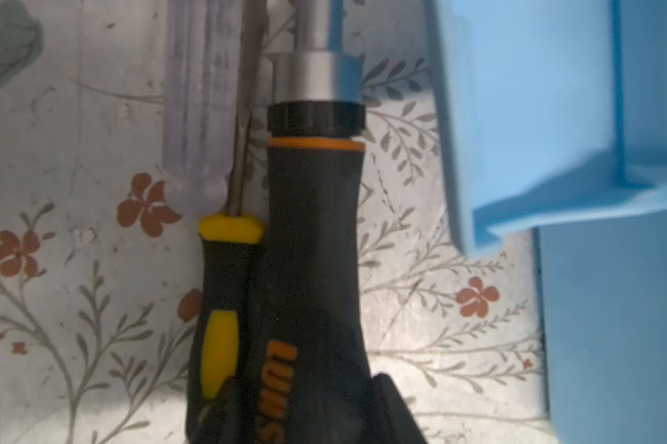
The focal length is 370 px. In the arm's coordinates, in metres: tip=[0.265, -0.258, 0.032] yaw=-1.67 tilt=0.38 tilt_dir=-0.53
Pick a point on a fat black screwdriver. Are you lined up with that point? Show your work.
Fat black screwdriver: pixel (312, 283)
Spot straight below the gripper: (301, 400)
Gap right in the picture ≈ 0.001 m
Gap up in the picture ≈ 0.031 m
Picture right, in the arm's axes = (cos(yaw), sin(yaw)) = (cos(-1.67), sin(-1.67)) = (-0.099, -0.995)
Picture up, in the arm's axes = (-sin(yaw), cos(yaw)) = (0.995, -0.099)
Move = gap right · picture right + gap up · picture up = 0.001 · (-0.099, -0.995) + 0.031 · (0.995, -0.099) = (0.031, -0.004) m
Goal = tip + move = (0.265, -0.258) + (0.031, -0.004) = (0.296, -0.262) m
Length of the move = √(0.031² + (-0.004)²) = 0.031 m
Lined up (within 0.02 m)? 0.031 ≥ 0.02, so no
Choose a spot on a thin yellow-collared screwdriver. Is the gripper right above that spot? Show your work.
Thin yellow-collared screwdriver: pixel (219, 312)
Spot straight below the gripper: (301, 400)
Gap right in the picture ≈ -0.020 m
Gap up in the picture ≈ 0.020 m
Picture right, in the arm's axes = (cos(yaw), sin(yaw)) = (cos(-1.67), sin(-1.67)) = (-0.099, -0.995)
Picture up, in the arm's axes = (-sin(yaw), cos(yaw)) = (0.995, -0.099)
Move = gap right · picture right + gap up · picture up = -0.020 · (-0.099, -0.995) + 0.020 · (0.995, -0.099) = (0.022, 0.018) m
Goal = tip + move = (0.265, -0.258) + (0.022, 0.018) = (0.287, -0.240) m
Length of the move = √(0.022² + 0.018²) = 0.028 m
Lined up (within 0.02 m)? 0.028 ≥ 0.02, so no
